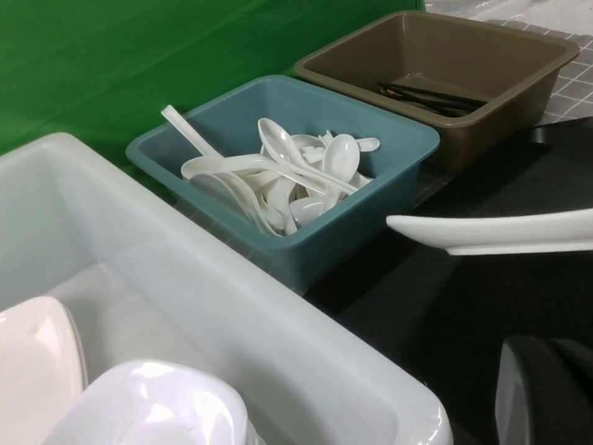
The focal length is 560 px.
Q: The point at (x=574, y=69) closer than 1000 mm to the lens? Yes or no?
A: yes
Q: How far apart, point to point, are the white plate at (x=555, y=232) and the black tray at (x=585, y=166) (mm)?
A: 314
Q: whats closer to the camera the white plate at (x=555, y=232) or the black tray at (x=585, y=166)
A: white plate
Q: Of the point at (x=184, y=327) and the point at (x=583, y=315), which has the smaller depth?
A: point at (x=583, y=315)
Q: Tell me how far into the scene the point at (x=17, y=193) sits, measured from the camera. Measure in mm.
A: 580
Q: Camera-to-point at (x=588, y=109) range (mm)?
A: 671
